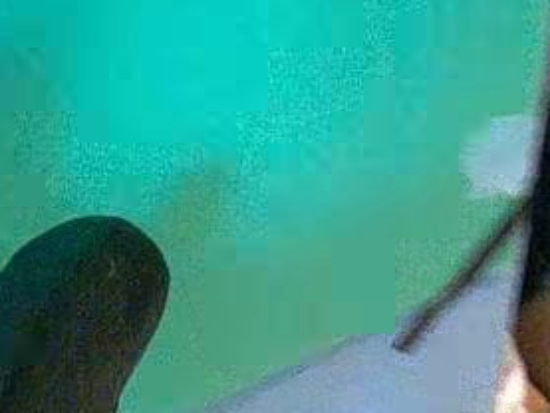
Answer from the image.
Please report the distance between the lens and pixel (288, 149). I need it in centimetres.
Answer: 31.9
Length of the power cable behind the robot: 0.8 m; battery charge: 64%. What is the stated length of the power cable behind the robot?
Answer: 0.8 m
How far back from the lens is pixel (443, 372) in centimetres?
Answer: 47.3
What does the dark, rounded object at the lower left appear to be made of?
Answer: Plastic or rubber
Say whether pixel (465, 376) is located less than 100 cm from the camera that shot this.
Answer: yes
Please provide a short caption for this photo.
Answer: A blurry close-up of a blue-green surface with a dark, rounded shape at the lower left.
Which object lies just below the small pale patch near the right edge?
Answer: A thin dark rod
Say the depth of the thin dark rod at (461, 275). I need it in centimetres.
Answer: 42.2
